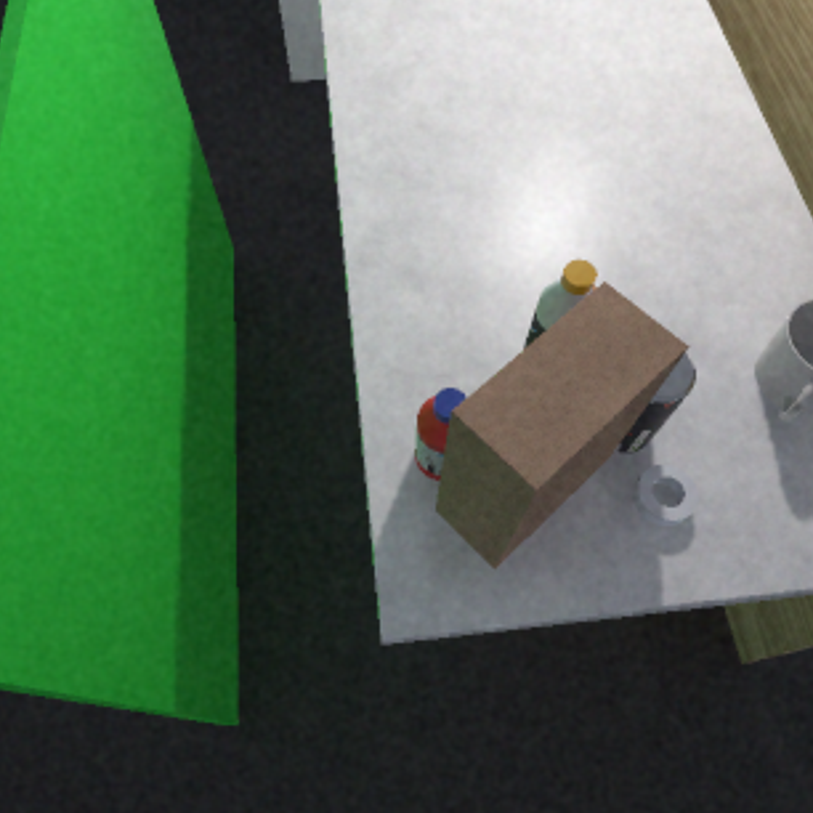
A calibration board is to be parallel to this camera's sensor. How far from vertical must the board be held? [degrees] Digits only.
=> 63
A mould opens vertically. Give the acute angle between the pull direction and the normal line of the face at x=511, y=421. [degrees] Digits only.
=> 0
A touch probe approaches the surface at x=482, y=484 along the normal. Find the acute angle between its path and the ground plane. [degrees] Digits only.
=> 0
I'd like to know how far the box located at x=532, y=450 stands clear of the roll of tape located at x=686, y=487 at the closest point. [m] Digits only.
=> 0.035
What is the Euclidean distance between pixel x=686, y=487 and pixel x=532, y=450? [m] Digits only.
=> 0.281
